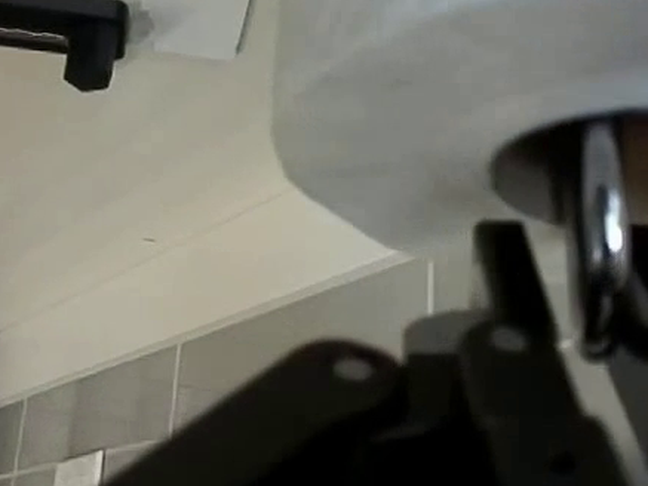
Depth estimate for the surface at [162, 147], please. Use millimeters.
935 mm
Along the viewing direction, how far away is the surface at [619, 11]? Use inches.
4.6 in
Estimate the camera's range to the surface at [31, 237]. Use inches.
46.6 in
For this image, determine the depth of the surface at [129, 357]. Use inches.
48.2 in
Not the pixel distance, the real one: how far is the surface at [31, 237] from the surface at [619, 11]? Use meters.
1.122 m
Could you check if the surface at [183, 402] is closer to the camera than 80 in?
yes
